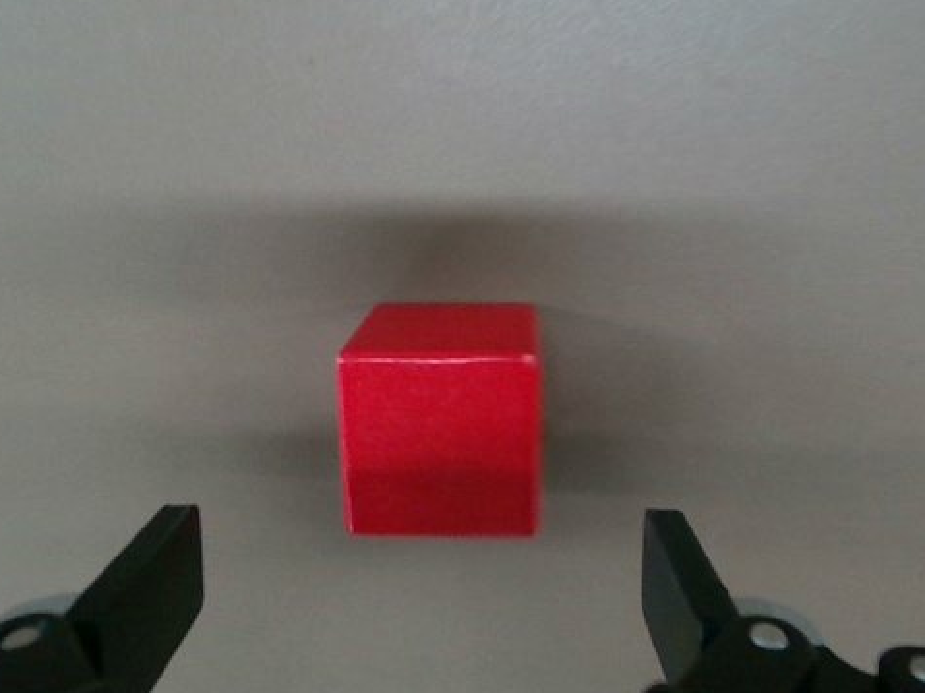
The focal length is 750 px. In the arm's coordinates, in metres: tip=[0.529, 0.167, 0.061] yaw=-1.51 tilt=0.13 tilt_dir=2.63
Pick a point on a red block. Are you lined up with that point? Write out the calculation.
Red block: pixel (438, 380)
Spot straight below the gripper: (436, 479)
Gap right in the picture ≈ 0.002 m
Gap up in the picture ≈ 0.025 m
Picture right, in the arm's axes = (cos(yaw), sin(yaw)) = (cos(-1.51), sin(-1.51)) = (0.061, -0.998)
Picture up, in the arm's axes = (-sin(yaw), cos(yaw)) = (0.998, 0.061)
Move = gap right * picture right + gap up * picture up = 0.002 * (0.061, -0.998) + 0.025 * (0.998, 0.061) = (0.025, 0.000) m
Target = tip + move = (0.529, 0.167) + (0.025, 0.000) = (0.554, 0.167) m
Distance to move = sqrt(0.025^2 + 0.000^2) = 0.025 m
Lined up (within 0.02 m)? 0.025 >= 0.02, so no
